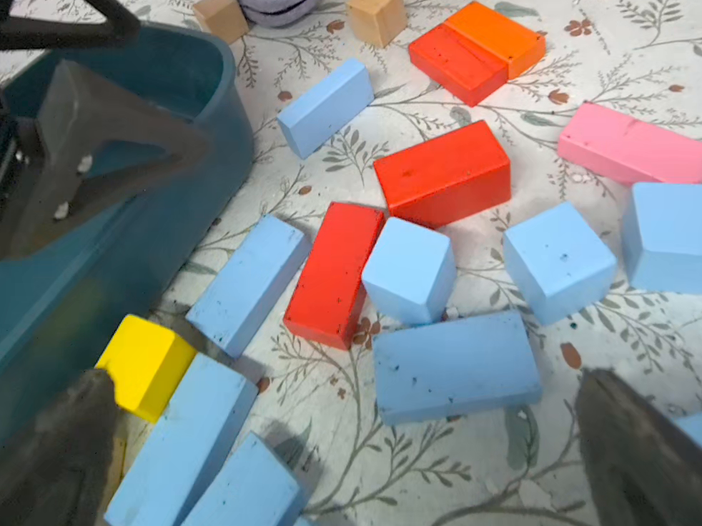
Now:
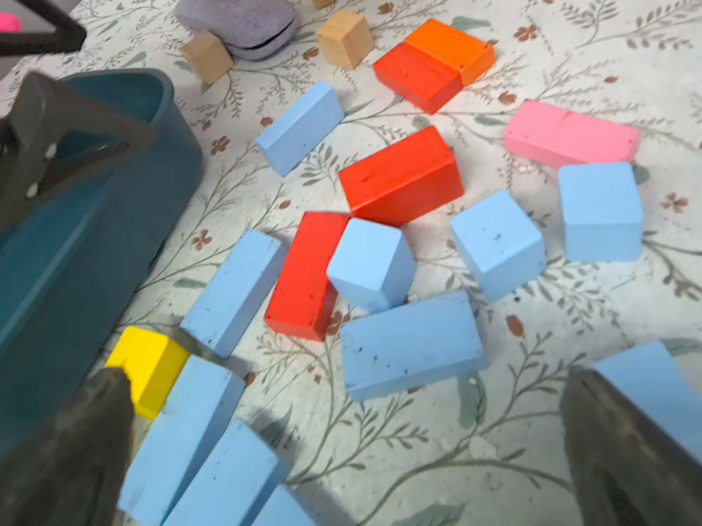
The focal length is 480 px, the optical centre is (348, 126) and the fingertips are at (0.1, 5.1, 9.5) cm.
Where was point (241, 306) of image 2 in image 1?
[257, 302]
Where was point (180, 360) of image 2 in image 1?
[186, 358]
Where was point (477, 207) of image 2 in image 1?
[536, 219]
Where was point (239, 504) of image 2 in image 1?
out of view
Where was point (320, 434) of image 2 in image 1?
[344, 458]
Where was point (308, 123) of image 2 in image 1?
[336, 104]
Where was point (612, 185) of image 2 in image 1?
[699, 212]
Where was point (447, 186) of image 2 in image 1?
[495, 190]
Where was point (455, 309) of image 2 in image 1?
[506, 332]
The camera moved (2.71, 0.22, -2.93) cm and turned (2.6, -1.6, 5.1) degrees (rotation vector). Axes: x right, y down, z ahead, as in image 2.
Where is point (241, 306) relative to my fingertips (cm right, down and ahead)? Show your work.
In image 1: (257, 302)
Lens distortion: small
Without the rotation = (257, 302) rotated by (-2.6, 1.6, -5.1) degrees = (286, 333)
Disparity in x = 286 - 241 = 45 px
Pixels from centre = 286 - 348 = -62 px
Depth = (focal length * move right - pixels from centre * move ahead) / disparity = (480 * 2.71 - (-62) * (-2.93)) / 45 = (1300.8 - 181.66) / 45 = 1119.14 / 45 = 24.9 cm
Right of the camera ~ -5.6 cm
Down from the camera ~ 8.7 cm
Offset = (right, down, depth) - fingertips = (-5.6, 8.7, 24.9) - (0.1, 5.1, 9.5) = (-5.7, 3.6, 15.4) cm
If I closed now, would that point be between the fingertips? no
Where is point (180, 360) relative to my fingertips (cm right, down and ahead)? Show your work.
In image 1: (186, 358)
Lens distortion: small
Without the rotation = (186, 358) rotated by (-2.6, 1.6, -5.1) degrees = (220, 397)
Disparity in x = 220 - 180 = 40 px
Pixels from centre = 220 - 348 = -128 px
Depth = (focal length * move right - pixels from centre * move ahead) / disparity = (480 * 2.71 - (-128) * (-2.93)) / 40 = (1300.8 - 375.04) / 40 = 925.76 / 40 = 23.1 cm
Right of the camera ~ -8.1 cm
Down from the camera ~ 10.5 cm
Offset = (right, down, depth) - fingertips = (-8.1, 10.5, 23.1) - (0.1, 5.1, 9.5) = (-8.2, 5.4, 13.6) cm
If I closed now, would that point be between the fingertips? no
